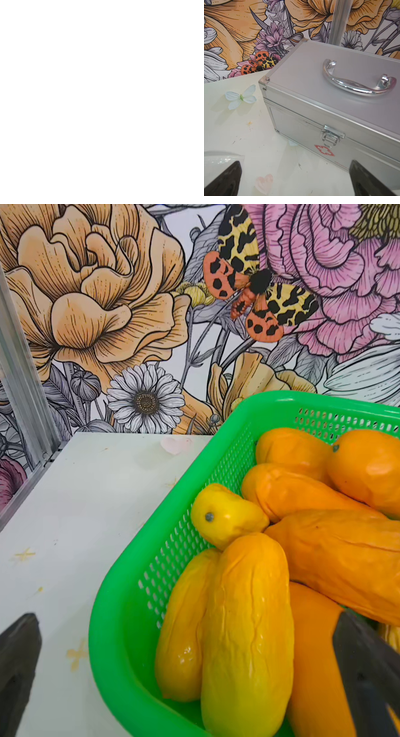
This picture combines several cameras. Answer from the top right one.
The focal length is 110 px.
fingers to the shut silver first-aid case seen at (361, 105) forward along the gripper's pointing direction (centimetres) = 5.6
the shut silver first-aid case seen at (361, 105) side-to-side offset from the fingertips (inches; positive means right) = 3.1
